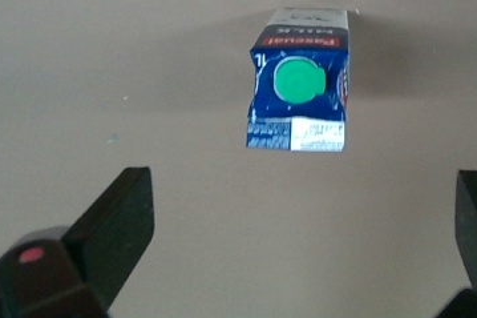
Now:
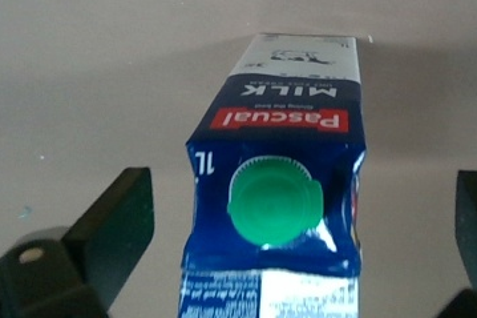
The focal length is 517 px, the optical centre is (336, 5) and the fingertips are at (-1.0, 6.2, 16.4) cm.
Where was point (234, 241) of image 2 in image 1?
[277, 102]
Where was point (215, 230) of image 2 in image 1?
[267, 97]
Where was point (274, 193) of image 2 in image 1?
[299, 76]
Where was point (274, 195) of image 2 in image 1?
[298, 77]
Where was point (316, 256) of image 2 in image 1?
[321, 110]
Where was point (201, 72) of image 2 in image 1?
[239, 35]
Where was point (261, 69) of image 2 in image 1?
[285, 22]
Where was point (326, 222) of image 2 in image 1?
[327, 93]
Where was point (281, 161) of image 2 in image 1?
[302, 60]
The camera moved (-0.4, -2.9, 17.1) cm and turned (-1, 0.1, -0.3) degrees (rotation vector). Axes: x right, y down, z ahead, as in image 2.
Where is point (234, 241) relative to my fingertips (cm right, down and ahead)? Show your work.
In image 1: (277, 102)
Lens distortion: small
Without the rotation = (277, 102) rotated by (1, -0.1, 0.3) degrees = (276, 92)
Parallax in y = 92 - 241 = -149 px
Pixels from centre = 92 - 5 = 87 px
Depth = (focal length × move down - pixels from centre × move ahead) / parallax = (517 × (-2.9) - 87 × 17.1) / (-149) = (-1499.3 - 1487.7) / (-149) = -2987 / (-149) = 20.0 cm
Right of the camera = (x - centre x) × depth / focal length = (234 - 336) × 20.0 / 517 = -3.9 cm
Down from the camera = (y - centre y) × depth / focal length = (241 - 5) × 20.0 / 517 = 9.1 cm
From the fingertips = (right, down, depth) - fingertips = (-3.9, 9.1, 20.0) - (-1.0, 6.2, 16.4) = (-2.9, 2.9, 3.6) cm
Would the fingertips close on that exact spot? no
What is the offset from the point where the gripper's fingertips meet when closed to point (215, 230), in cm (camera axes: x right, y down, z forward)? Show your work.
In image 1: (267, 97)
Lens distortion: small
Without the rotation = (267, 97) rotated by (1, -0.1, 0.3) degrees = (266, 87)
Parallax in y = 87 - 230 = -143 px
Pixels from centre = 87 - 5 = 82 px
Depth = (focal length × move down - pixels from centre × move ahead) / parallax = (517 × (-2.9) - 82 × 17.1) / (-143) = (-1499.3 - 1402.2) / (-143) = -2901.5 / (-143) = 20.3 cm
Right of the camera = (x - centre x) × depth / focal length = (215 - 336) × 20.3 / 517 = -4.8 cm
Down from the camera = (y - centre y) × depth / focal length = (230 - 5) × 20.3 / 517 = 8.8 cm
From the fingertips = (right, down, depth) - fingertips = (-4.8, 8.8, 20.3) - (-1.0, 6.2, 16.4) = (-3.8, 2.6, 3.9) cm
Would the fingertips close on that exact spot? no
